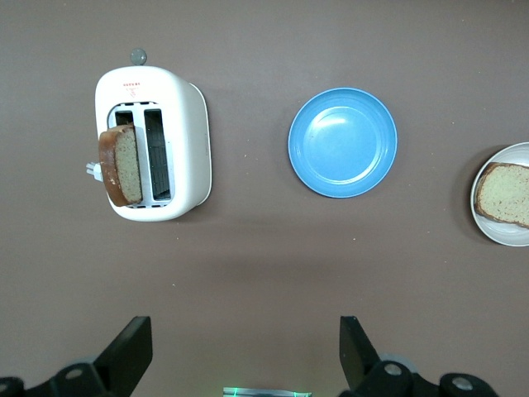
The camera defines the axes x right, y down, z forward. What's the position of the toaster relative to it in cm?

[-16.7, -14.5, 44.0]

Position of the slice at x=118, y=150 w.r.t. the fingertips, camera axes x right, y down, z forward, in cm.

[-17.5, -12.6, 23.5]

